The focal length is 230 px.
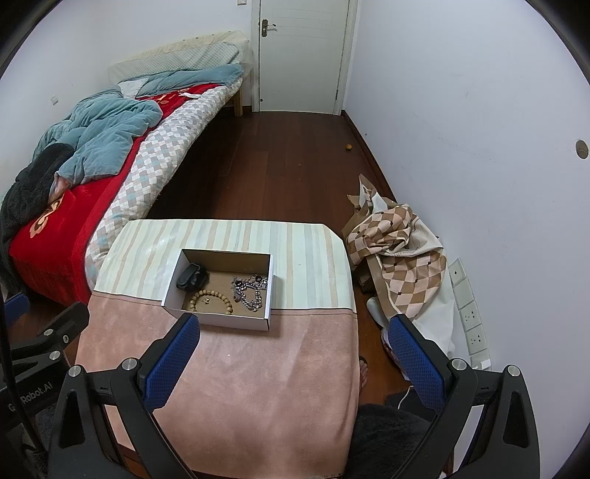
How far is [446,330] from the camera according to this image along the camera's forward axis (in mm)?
623

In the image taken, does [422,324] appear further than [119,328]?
Yes

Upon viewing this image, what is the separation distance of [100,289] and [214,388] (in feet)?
1.182

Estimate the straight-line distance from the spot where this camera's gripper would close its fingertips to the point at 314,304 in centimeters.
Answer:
30.0

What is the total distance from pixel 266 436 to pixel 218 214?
1.057m

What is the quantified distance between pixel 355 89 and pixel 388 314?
1.935m

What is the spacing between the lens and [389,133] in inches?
46.36

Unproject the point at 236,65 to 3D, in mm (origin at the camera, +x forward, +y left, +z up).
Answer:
(1396, 482, 1553)

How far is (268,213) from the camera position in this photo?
1.171 meters

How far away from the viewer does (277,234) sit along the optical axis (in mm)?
513

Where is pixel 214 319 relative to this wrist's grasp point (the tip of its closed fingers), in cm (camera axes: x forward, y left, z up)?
(21.5, 13.0, -7.6)

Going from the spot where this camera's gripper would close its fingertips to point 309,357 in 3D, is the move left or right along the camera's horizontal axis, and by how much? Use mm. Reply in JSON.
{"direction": "right", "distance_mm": 27}

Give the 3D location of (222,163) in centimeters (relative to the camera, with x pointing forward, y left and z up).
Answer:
(142.2, 48.5, 59.2)

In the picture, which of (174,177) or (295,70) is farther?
(295,70)

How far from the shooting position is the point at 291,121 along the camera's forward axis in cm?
191.1

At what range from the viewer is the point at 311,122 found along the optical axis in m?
1.916

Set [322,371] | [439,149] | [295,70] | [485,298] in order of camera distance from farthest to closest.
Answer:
[295,70] > [439,149] > [485,298] > [322,371]

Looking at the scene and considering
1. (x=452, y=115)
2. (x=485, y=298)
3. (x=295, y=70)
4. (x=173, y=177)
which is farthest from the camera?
(x=295, y=70)

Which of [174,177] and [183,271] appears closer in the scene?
[183,271]

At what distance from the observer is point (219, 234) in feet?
1.653

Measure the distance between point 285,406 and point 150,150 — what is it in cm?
91.8

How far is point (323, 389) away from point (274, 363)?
0.095 m

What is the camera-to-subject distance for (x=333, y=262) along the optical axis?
18.42 inches

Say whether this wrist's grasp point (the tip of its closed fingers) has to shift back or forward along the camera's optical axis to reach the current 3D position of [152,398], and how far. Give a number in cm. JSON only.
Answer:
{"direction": "back", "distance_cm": 7.1}

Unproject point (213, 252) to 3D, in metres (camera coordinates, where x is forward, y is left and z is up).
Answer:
(0.399, 0.147, -0.005)

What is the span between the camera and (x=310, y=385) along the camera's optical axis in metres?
0.331

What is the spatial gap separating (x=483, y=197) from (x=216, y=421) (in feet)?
2.984
